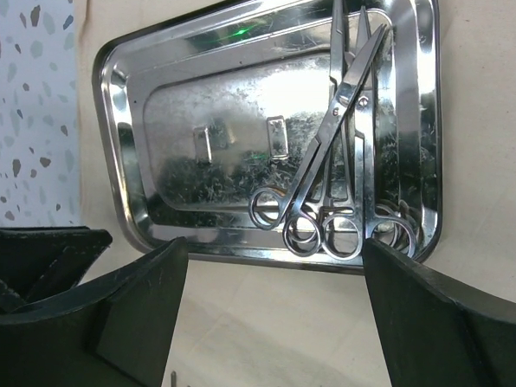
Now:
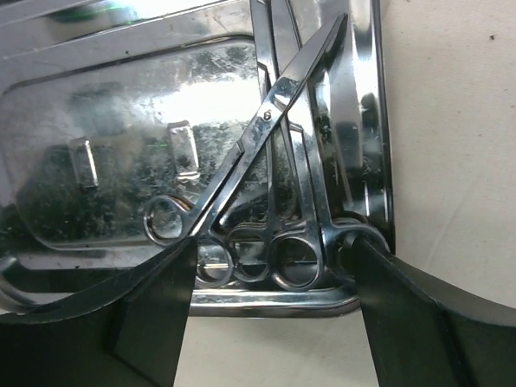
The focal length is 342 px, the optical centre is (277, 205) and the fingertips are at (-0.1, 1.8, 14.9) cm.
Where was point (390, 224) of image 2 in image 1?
[439, 205]
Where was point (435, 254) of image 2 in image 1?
[480, 231]
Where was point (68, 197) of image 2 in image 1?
[189, 171]
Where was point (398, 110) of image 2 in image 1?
[454, 109]
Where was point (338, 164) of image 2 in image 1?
[400, 153]
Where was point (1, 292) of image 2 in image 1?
[137, 238]
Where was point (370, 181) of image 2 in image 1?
[425, 167]
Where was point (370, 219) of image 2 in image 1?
[421, 200]
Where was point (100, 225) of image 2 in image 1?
[210, 193]
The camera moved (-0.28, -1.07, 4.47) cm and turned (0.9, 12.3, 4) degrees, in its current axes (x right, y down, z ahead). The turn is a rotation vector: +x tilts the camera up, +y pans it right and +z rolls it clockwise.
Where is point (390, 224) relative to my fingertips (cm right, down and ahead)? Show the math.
Same point in image 1: (439, 205)
Lens distortion: small
Without the rotation = (439, 205) rotated by (-0.9, -12.3, -4) degrees = (356, 202)
Disparity in x = 356 − 390 = -34 px
Pixels from centre = 356 − 277 = 79 px
Depth = (focal length × move right − pixels from centre × move ahead) ÷ disparity = (342 × (-0.28) − 79 × 4.47) ÷ (-34) = (-95.76 − 353.13) ÷ (-34) = -448.89 ÷ (-34) = 13.2 cm
Right of the camera = (x − centre x) × depth ÷ focal length = (390 − 277) × 13.2 ÷ 342 = 4.4 cm
Down from the camera = (y − centre y) × depth ÷ focal length = (224 − 205) × 13.2 ÷ 342 = 0.7 cm
Offset = (right, down, depth) − fingertips = (4.4, 0.7, 13.2) − (-0.1, 1.8, 14.9) = (4.5, -1.1, -1.7) cm
Between the fingers? no
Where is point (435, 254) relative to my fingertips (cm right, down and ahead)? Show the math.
Same point in image 1: (480, 231)
Lens distortion: small
Without the rotation = (480, 231) rotated by (-0.9, -12.3, -4) degrees = (392, 223)
Disparity in x = 392 − 435 = -43 px
Pixels from centre = 392 − 277 = 115 px
Depth = (focal length × move right − pixels from centre × move ahead) ÷ disparity = (342 × (-0.28) − 115 × 4.47) ÷ (-43) = (-95.76 − 514.05) ÷ (-43) = -609.81 ÷ (-43) = 14.2 cm
Right of the camera = (x − centre x) × depth ÷ focal length = (435 − 277) × 14.2 ÷ 342 = 6.6 cm
Down from the camera = (y − centre y) × depth ÷ focal length = (254 − 205) × 14.2 ÷ 342 = 2.0 cm
Offset = (right, down, depth) − fingertips = (6.6, 2.0, 14.2) − (-0.1, 1.8, 14.9) = (6.7, 0.2, -0.7) cm
Between the fingers? no
